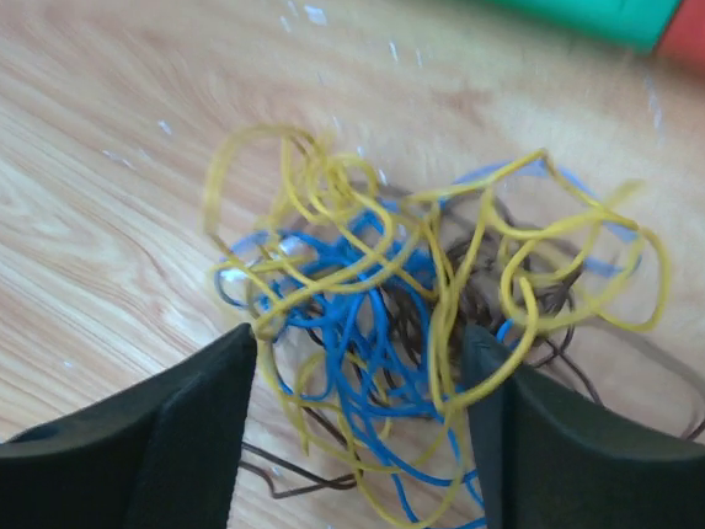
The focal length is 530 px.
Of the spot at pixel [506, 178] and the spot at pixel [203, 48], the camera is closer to the spot at pixel [506, 178].
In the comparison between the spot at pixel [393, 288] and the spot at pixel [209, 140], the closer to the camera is the spot at pixel [393, 288].
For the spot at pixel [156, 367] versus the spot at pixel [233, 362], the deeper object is the spot at pixel [156, 367].
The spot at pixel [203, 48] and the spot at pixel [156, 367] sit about 13.7 centimetres from each other.
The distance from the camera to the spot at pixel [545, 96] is 20.4 centimetres.
